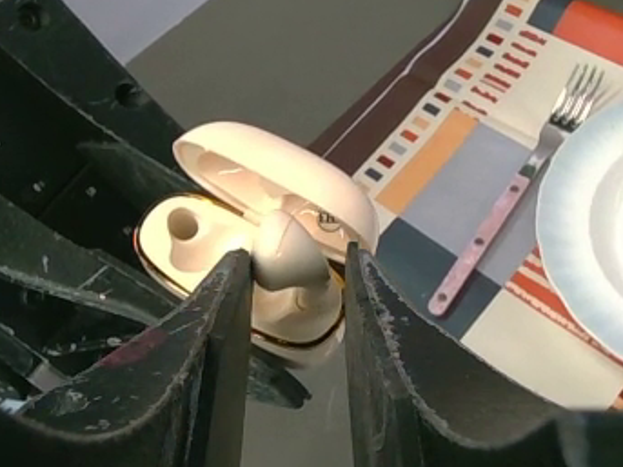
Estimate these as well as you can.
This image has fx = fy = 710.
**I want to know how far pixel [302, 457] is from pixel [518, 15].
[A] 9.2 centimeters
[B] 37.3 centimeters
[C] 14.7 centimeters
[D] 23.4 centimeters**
B

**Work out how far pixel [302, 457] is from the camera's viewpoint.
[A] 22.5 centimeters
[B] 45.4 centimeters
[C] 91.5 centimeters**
B

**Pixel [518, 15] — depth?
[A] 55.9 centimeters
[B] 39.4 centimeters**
A

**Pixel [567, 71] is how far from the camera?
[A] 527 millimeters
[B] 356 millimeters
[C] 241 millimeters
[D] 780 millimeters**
A

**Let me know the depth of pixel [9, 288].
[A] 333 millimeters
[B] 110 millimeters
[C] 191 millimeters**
C

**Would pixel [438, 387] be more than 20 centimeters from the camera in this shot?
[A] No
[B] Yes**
A

